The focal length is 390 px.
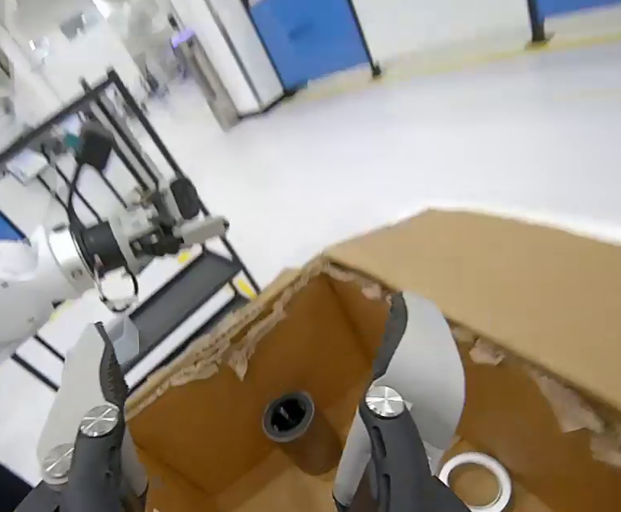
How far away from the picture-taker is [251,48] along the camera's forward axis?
4.245 m

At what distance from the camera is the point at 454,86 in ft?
9.045

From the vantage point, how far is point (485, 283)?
0.769 ft

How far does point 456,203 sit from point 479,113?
32.39 inches

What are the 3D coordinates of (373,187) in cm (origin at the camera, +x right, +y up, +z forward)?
(30.9, 35.8, 217.8)

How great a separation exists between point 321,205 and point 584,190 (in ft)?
4.120

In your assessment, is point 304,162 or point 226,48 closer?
point 304,162

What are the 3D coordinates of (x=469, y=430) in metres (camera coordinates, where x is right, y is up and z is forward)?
(0.117, -0.131, 0.284)

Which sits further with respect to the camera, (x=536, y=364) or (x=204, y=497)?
(x=204, y=497)

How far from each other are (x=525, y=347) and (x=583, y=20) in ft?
10.064

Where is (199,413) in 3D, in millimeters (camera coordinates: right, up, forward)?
(-99, -135, 315)

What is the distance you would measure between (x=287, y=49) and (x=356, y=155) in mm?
2256

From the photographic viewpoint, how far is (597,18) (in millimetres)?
2397

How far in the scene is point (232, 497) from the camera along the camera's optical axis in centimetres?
34.6

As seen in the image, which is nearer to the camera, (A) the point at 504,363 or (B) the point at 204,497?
(A) the point at 504,363

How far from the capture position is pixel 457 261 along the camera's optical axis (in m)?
0.262

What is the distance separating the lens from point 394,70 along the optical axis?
11.914 ft

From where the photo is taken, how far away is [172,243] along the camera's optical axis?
1.304 ft

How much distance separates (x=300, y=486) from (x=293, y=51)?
14.685 feet

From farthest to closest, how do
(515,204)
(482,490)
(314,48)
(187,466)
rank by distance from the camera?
1. (314,48)
2. (515,204)
3. (187,466)
4. (482,490)

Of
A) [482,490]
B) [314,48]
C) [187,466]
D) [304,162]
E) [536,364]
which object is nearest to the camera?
[536,364]

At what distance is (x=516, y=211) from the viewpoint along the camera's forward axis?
1.529m

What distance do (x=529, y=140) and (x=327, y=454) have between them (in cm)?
192.8
